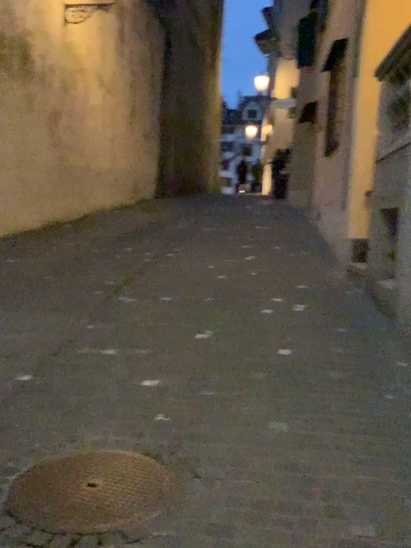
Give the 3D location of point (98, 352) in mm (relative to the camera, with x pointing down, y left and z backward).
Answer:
(577, 789, -4723)

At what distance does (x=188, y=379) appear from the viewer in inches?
166

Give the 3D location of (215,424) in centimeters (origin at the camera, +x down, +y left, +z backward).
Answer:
(83, -5, -353)

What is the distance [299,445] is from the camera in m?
3.29

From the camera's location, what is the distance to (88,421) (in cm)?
355

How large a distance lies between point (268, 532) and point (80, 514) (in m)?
0.77

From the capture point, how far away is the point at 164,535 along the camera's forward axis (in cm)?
251

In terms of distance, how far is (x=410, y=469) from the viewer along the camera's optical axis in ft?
10.0

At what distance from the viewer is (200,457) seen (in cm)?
315

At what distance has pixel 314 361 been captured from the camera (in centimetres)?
458

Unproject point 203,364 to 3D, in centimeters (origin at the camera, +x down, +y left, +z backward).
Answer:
(64, 2, -451)

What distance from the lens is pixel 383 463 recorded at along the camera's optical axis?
10.2ft

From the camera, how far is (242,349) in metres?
4.85
